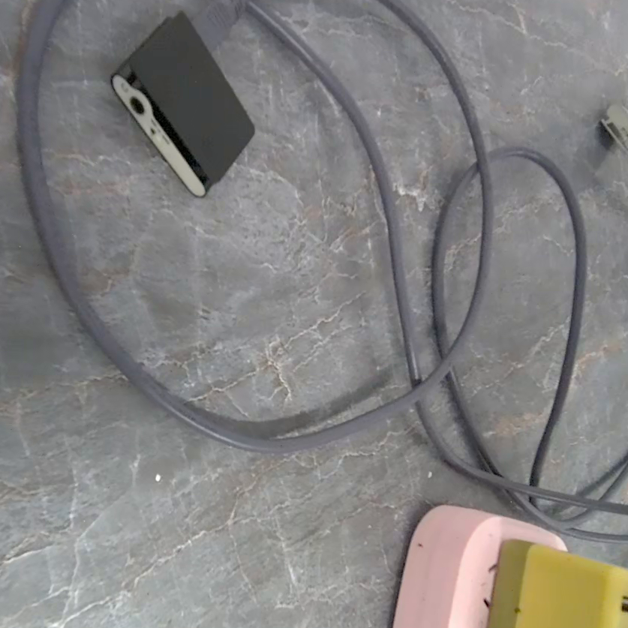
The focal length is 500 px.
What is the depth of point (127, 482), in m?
0.157
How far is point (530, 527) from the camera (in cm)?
22.5
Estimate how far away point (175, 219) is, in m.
0.165
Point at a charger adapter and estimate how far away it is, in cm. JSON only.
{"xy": [171, 85], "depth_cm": 14.9}
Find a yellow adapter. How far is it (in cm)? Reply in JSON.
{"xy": [566, 604], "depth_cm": 19.0}
